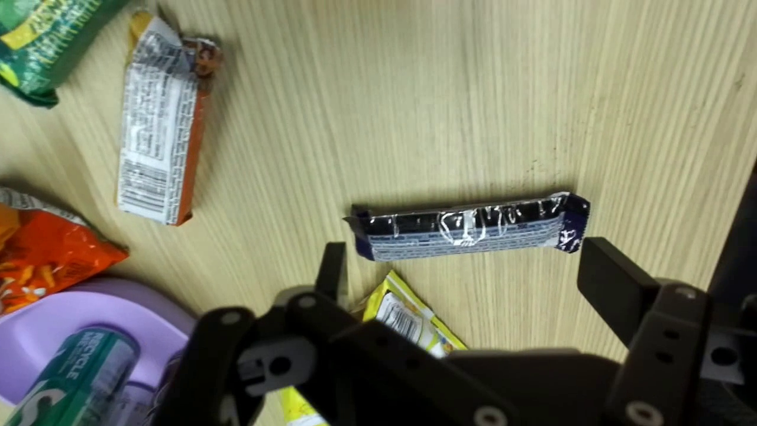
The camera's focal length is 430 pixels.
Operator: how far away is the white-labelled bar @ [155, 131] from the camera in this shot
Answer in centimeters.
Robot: 24 cm
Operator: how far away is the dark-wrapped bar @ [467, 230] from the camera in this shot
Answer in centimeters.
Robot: 29 cm
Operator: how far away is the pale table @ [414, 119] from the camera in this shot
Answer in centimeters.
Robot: 27 cm
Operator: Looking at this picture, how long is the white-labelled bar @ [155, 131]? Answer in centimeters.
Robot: 11 cm
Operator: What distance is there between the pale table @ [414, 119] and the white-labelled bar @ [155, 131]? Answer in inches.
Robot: 6 in
